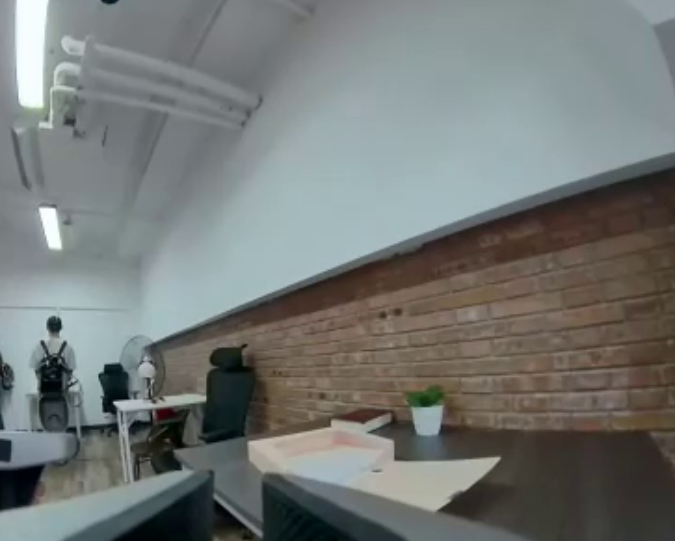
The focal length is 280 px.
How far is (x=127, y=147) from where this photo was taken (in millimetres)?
2334

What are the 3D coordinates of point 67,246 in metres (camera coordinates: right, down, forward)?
(-4.320, -0.678, 3.330)

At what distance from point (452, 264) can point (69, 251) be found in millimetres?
5312

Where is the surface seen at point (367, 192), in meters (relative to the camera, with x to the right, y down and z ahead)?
(0.128, -0.322, 1.221)

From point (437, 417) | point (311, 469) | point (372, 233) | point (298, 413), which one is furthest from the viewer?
point (298, 413)

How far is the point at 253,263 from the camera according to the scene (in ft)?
5.647

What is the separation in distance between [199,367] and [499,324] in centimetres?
252.7

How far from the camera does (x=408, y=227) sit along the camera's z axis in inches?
42.33

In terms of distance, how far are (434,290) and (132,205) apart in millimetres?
3539

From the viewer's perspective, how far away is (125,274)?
3986mm

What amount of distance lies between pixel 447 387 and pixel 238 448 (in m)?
0.787

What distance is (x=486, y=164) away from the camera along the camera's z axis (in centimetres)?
91.5

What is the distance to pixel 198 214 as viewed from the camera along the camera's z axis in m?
2.448

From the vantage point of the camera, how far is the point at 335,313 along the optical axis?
1418 millimetres

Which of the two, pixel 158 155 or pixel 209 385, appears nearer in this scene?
pixel 209 385

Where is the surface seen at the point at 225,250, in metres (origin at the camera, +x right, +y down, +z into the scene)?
(-0.810, -0.176, 1.996)

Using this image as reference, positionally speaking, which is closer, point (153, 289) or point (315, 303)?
point (315, 303)

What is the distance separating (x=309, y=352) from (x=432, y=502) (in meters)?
1.192

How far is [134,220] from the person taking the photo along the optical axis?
324.4cm

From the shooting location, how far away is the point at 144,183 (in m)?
2.681

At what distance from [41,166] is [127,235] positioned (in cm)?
214.3

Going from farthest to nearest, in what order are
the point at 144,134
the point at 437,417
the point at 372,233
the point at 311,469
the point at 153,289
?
the point at 153,289 → the point at 144,134 → the point at 372,233 → the point at 437,417 → the point at 311,469

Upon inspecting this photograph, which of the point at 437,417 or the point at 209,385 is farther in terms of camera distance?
the point at 209,385
